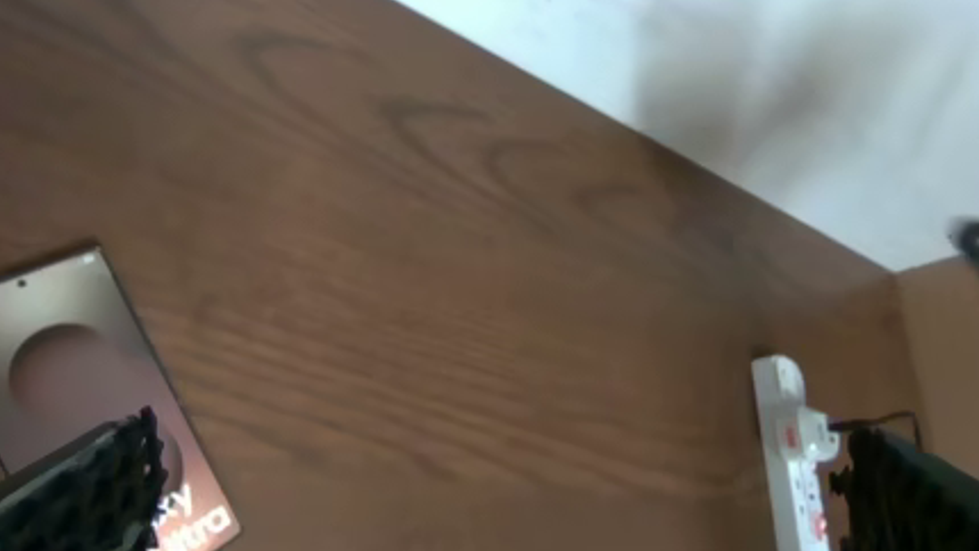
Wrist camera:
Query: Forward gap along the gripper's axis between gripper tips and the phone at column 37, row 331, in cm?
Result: 21.1 cm
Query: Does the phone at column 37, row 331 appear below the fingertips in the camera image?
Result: no
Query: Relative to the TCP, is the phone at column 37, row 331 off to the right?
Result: no
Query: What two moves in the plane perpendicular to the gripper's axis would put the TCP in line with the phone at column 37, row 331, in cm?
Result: left by 22.5 cm, down by 13.0 cm
